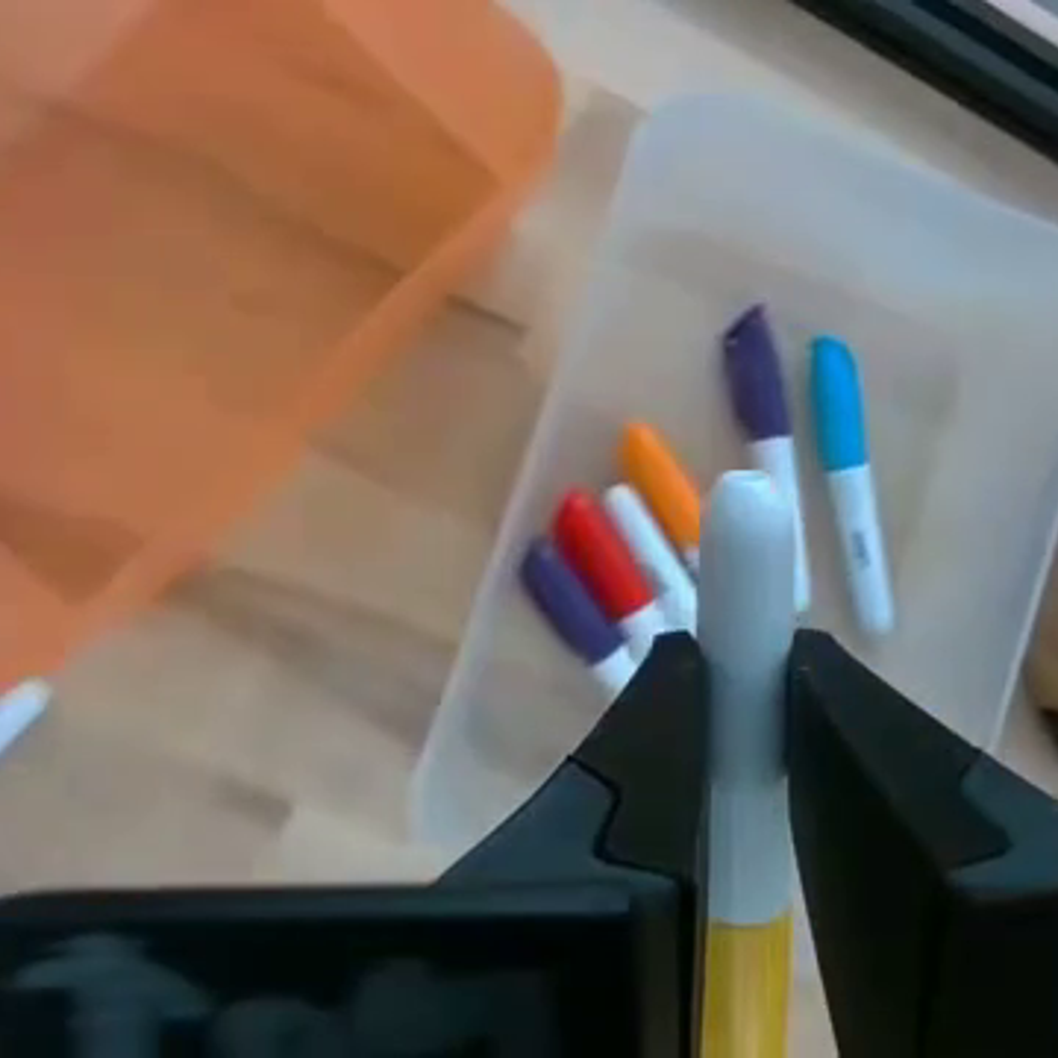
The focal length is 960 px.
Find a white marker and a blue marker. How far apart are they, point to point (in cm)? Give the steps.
White marker: pixel (665, 574), depth ≈ 26.7 cm
Blue marker: pixel (836, 371), depth ≈ 27.8 cm
Difference across the image ≈ 7.6 cm
Depth difference = 27.8 - 26.7 = 1.1 cm
Total distance = √(difference across the image² + depth difference²) = √(7.6² + 1.1²) = 7.7 cm
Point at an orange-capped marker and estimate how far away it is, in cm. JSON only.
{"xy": [653, 471], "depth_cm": 26.9}
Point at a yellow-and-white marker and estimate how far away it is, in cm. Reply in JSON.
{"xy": [745, 606], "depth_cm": 10.8}
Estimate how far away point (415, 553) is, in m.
0.268
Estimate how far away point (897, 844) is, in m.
0.072
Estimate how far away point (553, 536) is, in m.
0.271
